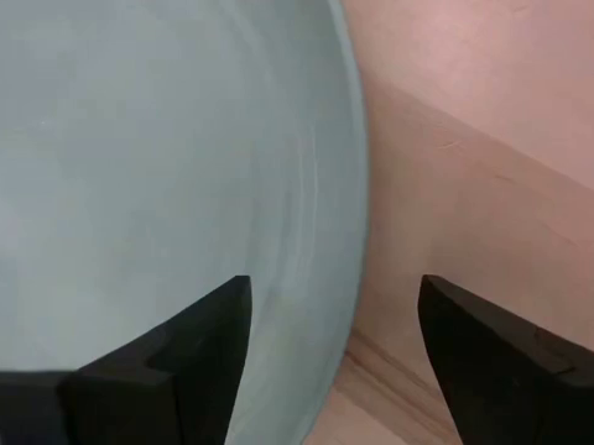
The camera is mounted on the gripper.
From where this photo was taken, how far away is the spot at pixel (130, 20) (metres)? 0.149 metres
Is it the spot at pixel (150, 152) or the spot at pixel (400, 343) that's closer to the camera? the spot at pixel (400, 343)
If you measured straight from the spot at pixel (130, 20) to the spot at pixel (150, 152) with a ruler, what would you get (metres)? 0.050 metres
What's the camera depth reading for the spot at pixel (510, 41) (metres)? 0.104 metres
For the log: distance between the spot at pixel (510, 41) and the spot at pixel (230, 144) (metres)? 0.087 metres
what is distance of the spot at pixel (102, 165) to the camera
(in metres) 0.155 metres
Measure how far the spot at pixel (400, 343) and the spot at pixel (102, 165) are from each other. (in metres) 0.126 metres
camera to the spot at pixel (52, 260) distance pls
(in metres) 0.167 metres
